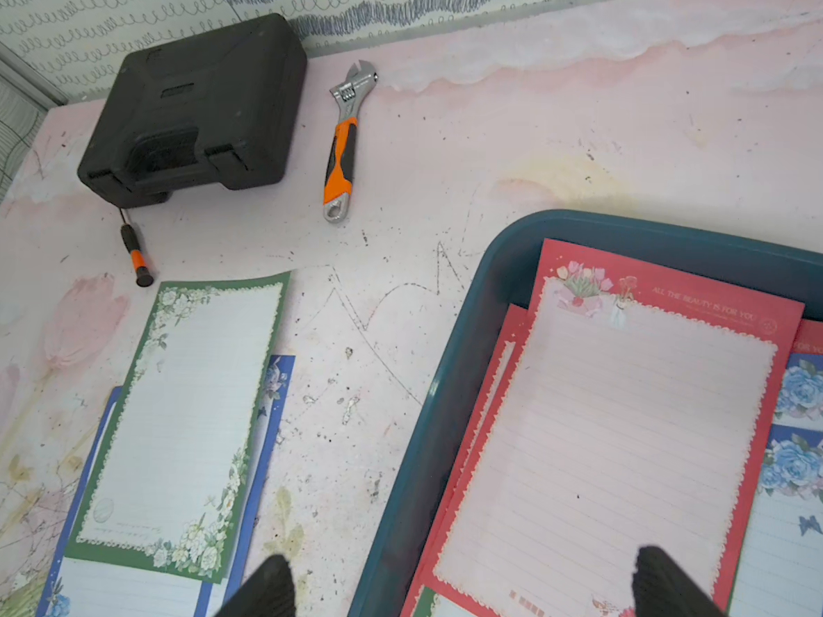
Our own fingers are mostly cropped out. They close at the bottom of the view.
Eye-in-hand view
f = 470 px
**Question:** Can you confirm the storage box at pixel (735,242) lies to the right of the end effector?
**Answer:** Yes

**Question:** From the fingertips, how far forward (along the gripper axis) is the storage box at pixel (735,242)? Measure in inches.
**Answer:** About 8.3 in

